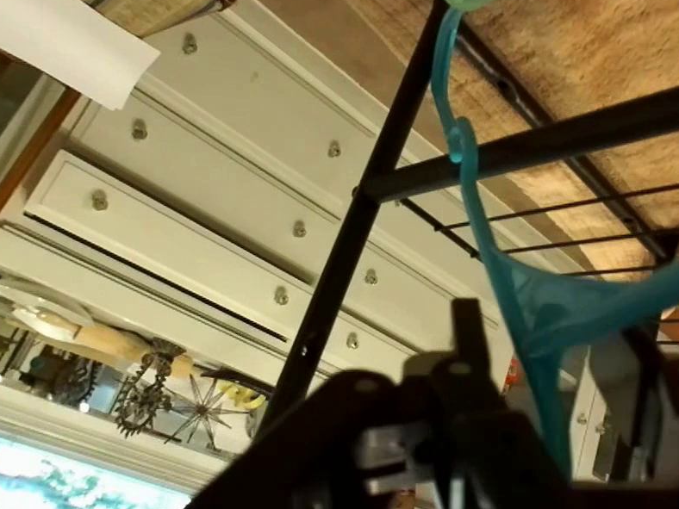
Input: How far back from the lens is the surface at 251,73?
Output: Roughly 167.5 centimeters
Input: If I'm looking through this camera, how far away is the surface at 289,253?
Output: Roughly 165.8 centimeters
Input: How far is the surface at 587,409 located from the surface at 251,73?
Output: Roughly 166.1 centimeters
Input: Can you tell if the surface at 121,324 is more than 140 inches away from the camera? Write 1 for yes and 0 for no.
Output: 0
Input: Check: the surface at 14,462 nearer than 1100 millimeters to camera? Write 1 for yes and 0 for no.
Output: 0
